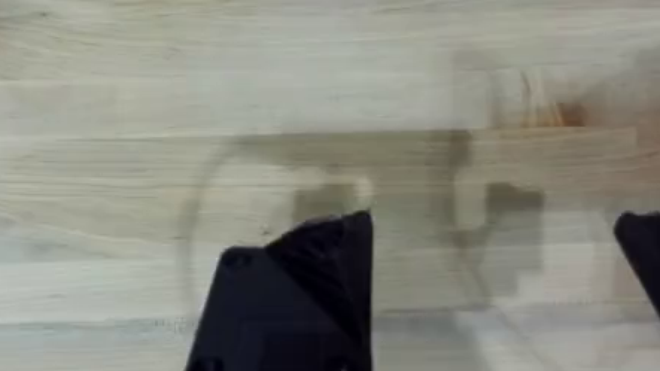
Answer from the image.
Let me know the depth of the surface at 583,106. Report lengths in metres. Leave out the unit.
0.409
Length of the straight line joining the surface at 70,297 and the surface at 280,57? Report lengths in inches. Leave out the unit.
9.5
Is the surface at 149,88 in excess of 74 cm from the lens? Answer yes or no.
No
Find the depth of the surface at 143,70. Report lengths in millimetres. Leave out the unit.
424
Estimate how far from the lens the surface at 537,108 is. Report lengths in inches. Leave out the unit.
16.2
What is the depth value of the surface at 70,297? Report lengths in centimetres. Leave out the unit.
42.7
